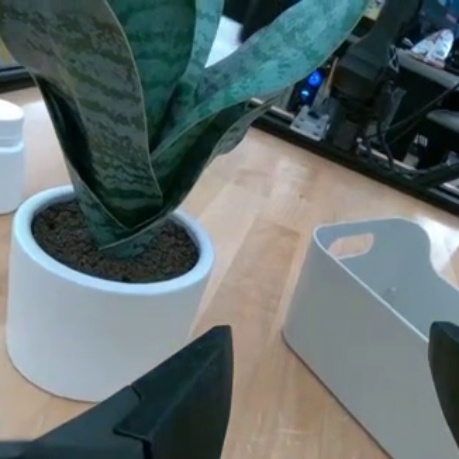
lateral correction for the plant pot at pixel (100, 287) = left 9 cm
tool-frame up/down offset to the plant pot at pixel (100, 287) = down 2 cm
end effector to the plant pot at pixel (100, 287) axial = 8 cm
